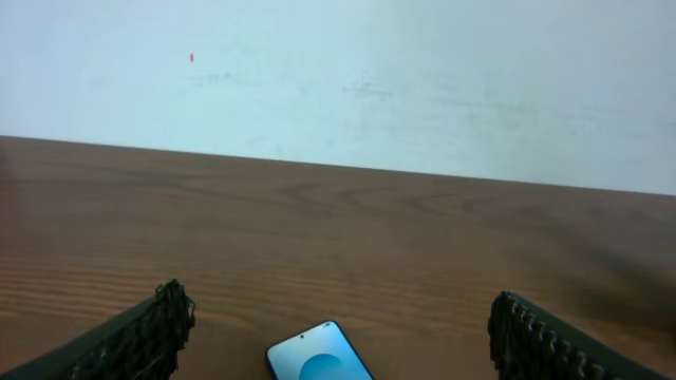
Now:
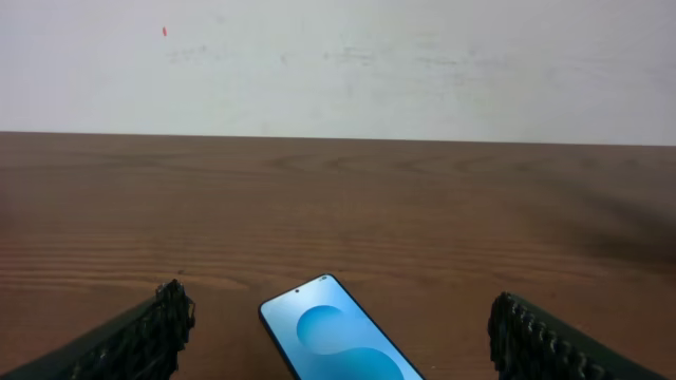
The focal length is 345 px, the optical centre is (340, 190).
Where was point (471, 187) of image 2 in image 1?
[475, 231]
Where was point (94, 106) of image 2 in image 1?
[118, 120]
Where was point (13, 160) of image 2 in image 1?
[40, 171]
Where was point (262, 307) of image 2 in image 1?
[269, 351]
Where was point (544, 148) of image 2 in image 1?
[551, 190]
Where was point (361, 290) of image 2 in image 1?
[362, 339]
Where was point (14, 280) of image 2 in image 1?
[41, 303]
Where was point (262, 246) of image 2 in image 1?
[271, 283]
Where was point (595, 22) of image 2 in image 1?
[611, 74]
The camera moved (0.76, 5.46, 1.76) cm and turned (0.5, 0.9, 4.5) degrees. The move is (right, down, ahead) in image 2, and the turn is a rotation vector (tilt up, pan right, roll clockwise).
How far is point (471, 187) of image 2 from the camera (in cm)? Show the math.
In image 1: (475, 231)
Lens distortion: small
Without the rotation = (475, 231) rotated by (-0.5, -0.9, -4.5) degrees = (472, 223)
Disparity in y = 223 − 187 = 36 px
Pixels from centre = 223 − 190 = 33 px
Depth = (focal length × move down − pixels from centre × move ahead) / disparity = (345 × 5.46 − 33 × 1.76) / 36 = (1883.7 − 58.08) / 36 = 1825.62 / 36 = 50.7 cm
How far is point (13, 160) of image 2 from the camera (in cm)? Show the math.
In image 1: (40, 171)
Lens distortion: small
Without the rotation = (40, 171) rotated by (-0.5, -0.9, -4.5) degrees = (30, 198)
Disparity in y = 198 − 160 = 38 px
Pixels from centre = 198 − 190 = 8 px
Depth = (focal length × move down − pixels from centre × move ahead) / disparity = (345 × 5.46 − 8 × 1.76) / 38 = (1883.7 − 14.08) / 38 = 1869.62 / 38 = 49.2 cm
